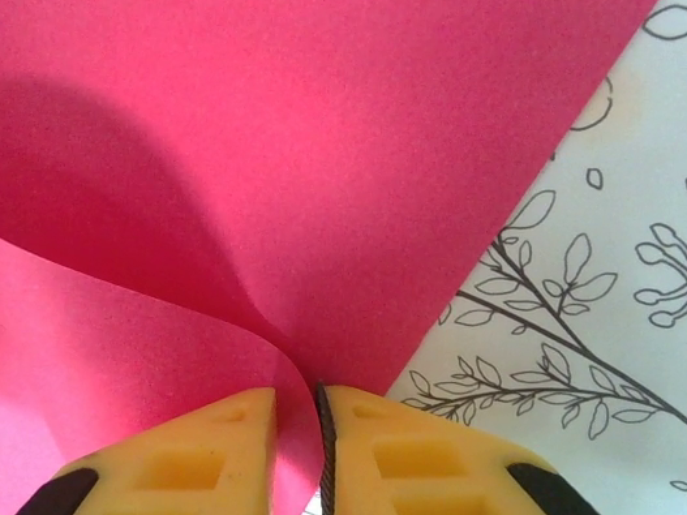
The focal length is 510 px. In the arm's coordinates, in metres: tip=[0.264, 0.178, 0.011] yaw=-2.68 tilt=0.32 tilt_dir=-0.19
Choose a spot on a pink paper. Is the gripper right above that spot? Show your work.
Pink paper: at (232, 136)
Going straight down, the gripper lands at: (299, 408)
Error right in the picture ≈ -0.010 m
Error up in the picture ≈ 0.050 m
Picture right, in the arm's axes = (cos(yaw), sin(yaw)) = (cos(-2.68), sin(-2.68)) = (-0.895, -0.445)
Picture up, in the arm's axes = (-sin(yaw), cos(yaw)) = (0.445, -0.895)
Move = error right × picture right + error up × picture up = -0.010 × (-0.895, -0.445) + 0.050 × (0.445, -0.895) = (0.031, -0.040) m
Goal = tip + move = (0.264, 0.178) + (0.031, -0.040) = (0.295, 0.138) m
Distance to move = √(0.031² + (-0.040)²) = 0.051 m
Lined up (within 0.02 m)? 0.051 ≥ 0.02, so no
